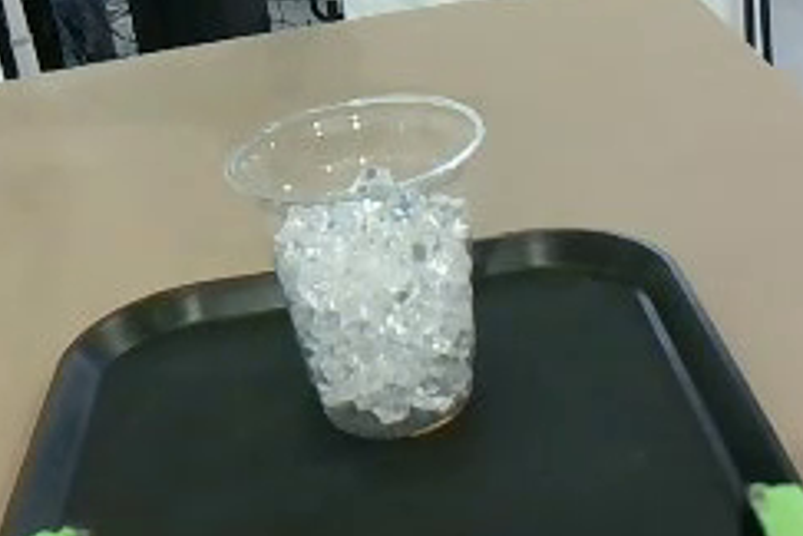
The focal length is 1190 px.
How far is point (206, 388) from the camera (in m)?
0.49
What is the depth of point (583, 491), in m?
0.38
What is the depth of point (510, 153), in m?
0.66
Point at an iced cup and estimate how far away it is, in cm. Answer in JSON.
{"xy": [381, 269], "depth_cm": 39.5}
